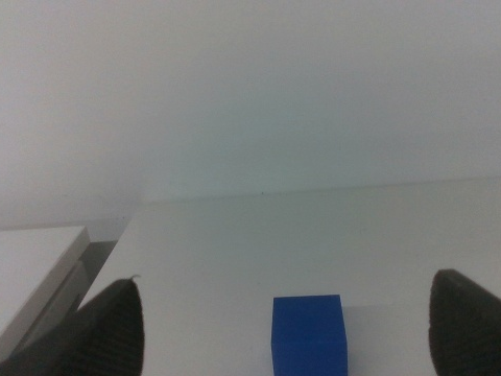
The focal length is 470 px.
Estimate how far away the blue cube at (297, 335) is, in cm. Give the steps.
Physical span ≈ 4.9 cm
Edge pixels: (271, 335), (344, 335)
Apparent span = 344 − 271 = 73 px
Depth = focal length × physical span ÷ apparent span = 470 × 4.9 ÷ 73 = 31.5 cm
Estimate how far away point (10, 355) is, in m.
0.42
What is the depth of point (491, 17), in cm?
54.9
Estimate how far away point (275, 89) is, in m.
0.59
